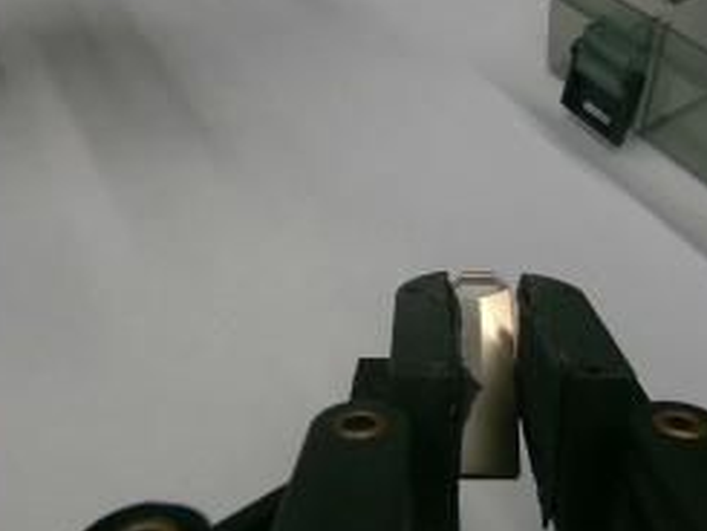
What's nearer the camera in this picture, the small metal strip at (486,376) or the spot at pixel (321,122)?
The small metal strip at (486,376).
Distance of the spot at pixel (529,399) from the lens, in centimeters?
Around 8.2 centimeters.
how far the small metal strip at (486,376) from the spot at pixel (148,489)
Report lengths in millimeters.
Around 100 millimeters.
